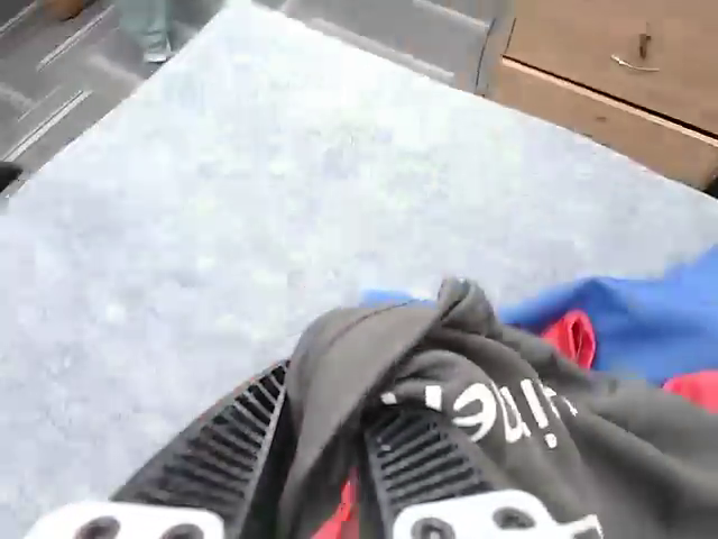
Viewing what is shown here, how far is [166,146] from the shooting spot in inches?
15.48

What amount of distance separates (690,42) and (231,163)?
2.952 ft

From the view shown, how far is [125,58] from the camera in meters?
1.428

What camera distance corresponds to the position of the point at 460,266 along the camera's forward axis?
13.50 inches

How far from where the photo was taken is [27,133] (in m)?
1.334

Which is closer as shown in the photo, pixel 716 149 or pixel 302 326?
pixel 302 326

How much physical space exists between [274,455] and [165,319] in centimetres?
26.4

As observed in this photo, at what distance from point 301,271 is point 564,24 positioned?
0.879 m

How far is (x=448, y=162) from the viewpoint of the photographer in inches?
14.88

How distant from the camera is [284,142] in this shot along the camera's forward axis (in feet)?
1.281

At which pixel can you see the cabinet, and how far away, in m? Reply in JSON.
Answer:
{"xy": [606, 67], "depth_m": 0.980}

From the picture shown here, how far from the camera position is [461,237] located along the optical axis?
35.2cm

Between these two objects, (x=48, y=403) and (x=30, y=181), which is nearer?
(x=48, y=403)

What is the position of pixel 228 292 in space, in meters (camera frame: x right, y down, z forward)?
(-0.080, 0.018, 0.342)

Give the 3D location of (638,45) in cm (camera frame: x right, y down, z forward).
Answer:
(52.7, -39.7, 92.2)

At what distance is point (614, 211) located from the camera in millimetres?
355

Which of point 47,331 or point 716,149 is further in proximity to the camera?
point 716,149

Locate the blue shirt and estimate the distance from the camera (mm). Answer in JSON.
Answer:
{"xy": [640, 326], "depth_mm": 274}

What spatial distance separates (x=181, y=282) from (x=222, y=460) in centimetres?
27.5
